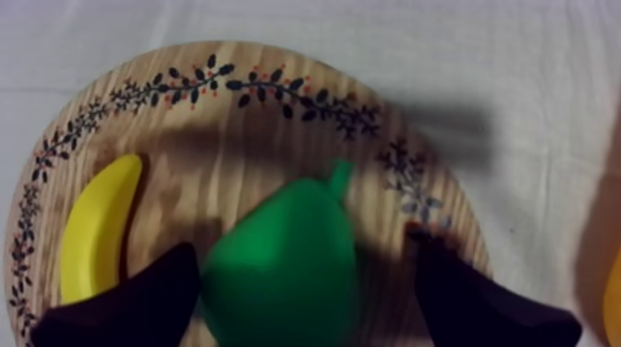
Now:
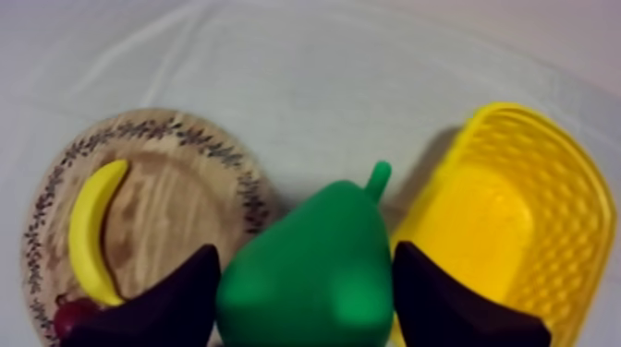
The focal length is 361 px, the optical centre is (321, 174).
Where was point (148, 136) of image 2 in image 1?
[170, 99]
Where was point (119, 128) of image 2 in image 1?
[114, 97]
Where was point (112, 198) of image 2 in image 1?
[127, 227]
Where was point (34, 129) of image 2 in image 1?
out of view
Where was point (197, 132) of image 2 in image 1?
[270, 75]
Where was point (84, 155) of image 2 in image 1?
[64, 157]
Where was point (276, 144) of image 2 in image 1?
[424, 81]
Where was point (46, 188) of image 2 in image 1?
[20, 224]
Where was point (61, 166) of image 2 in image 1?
[33, 183]
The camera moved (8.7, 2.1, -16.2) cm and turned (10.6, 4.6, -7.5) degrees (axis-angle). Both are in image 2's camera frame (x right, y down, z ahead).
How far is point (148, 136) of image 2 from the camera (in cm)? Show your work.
Match in image 1: (170, 99)
Lens distortion: too large to triangulate
Depth: about 33.7 cm
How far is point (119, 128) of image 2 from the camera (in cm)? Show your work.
Match in image 1: (114, 97)
Lens distortion: too large to triangulate
Depth: about 33.7 cm
